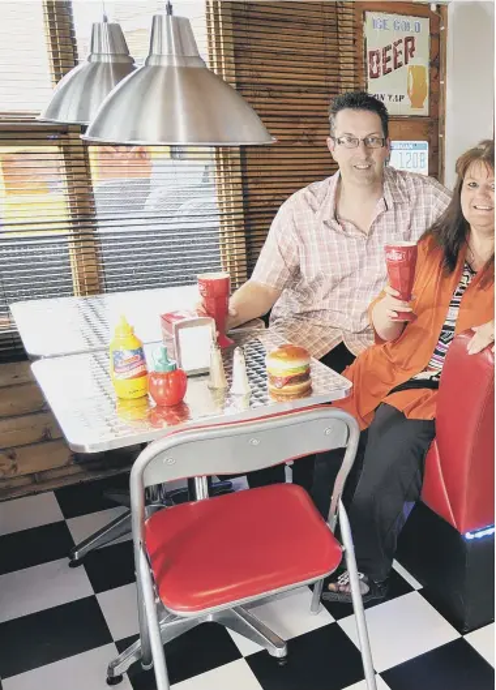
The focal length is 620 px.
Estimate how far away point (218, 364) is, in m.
1.614
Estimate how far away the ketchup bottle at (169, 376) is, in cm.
149.9
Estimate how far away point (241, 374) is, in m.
1.562
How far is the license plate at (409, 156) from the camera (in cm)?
340.4
